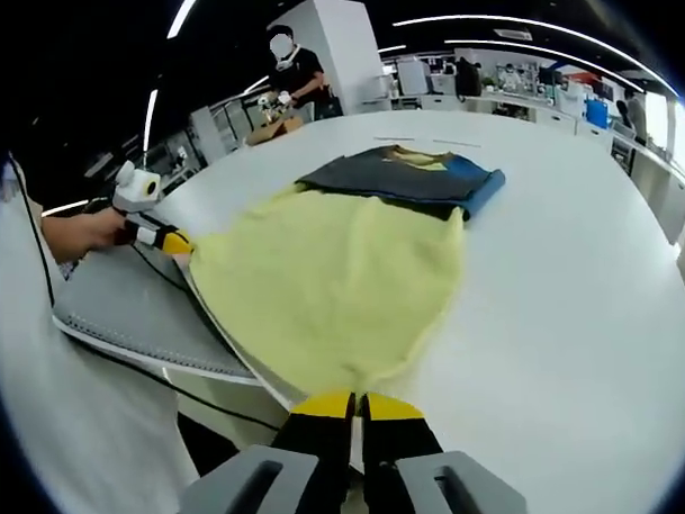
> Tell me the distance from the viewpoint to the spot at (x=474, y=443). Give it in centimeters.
8.6 centimeters
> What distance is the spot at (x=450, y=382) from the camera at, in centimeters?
12.0 centimeters
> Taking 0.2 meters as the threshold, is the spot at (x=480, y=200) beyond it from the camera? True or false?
true
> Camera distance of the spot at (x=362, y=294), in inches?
7.5 inches
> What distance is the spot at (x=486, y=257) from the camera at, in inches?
7.4 inches
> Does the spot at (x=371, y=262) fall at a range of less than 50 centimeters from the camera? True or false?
true
